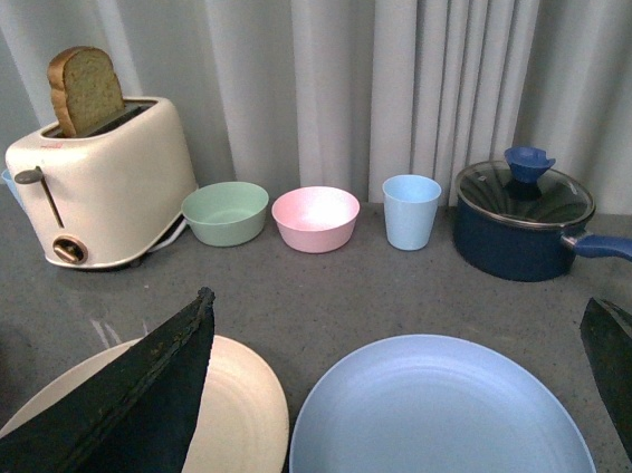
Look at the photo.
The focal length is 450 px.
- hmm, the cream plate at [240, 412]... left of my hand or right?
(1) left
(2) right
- (1) left
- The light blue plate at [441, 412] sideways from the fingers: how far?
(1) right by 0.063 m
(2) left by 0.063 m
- (1) right by 0.063 m
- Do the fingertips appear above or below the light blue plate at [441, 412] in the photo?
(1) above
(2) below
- (1) above
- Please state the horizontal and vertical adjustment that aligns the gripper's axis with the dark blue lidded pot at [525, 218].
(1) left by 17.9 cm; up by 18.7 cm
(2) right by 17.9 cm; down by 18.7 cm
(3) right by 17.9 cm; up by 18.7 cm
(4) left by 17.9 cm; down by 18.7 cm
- (2) right by 17.9 cm; down by 18.7 cm
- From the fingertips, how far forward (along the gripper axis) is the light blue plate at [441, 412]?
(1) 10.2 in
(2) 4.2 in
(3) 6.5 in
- (3) 6.5 in
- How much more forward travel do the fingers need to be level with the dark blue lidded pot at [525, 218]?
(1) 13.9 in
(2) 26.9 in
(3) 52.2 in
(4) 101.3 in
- (1) 13.9 in
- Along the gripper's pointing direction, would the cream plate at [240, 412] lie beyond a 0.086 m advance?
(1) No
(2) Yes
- (2) Yes
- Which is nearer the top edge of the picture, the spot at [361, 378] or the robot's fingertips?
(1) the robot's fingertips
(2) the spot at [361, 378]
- (1) the robot's fingertips
